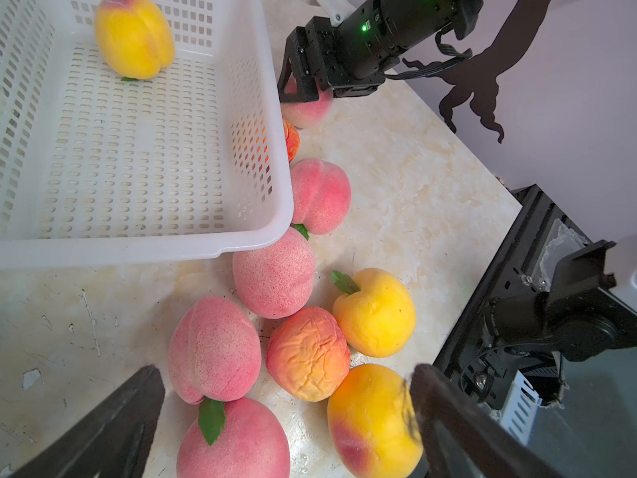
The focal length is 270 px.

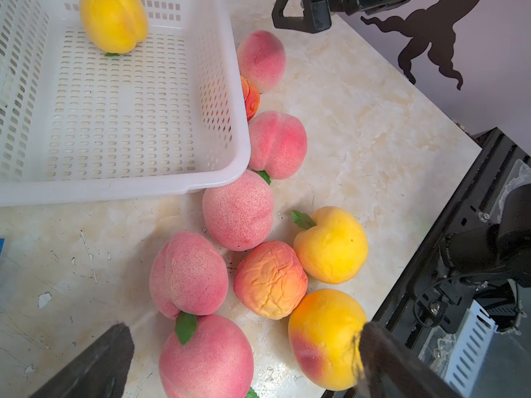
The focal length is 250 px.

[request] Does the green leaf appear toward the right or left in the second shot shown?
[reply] left
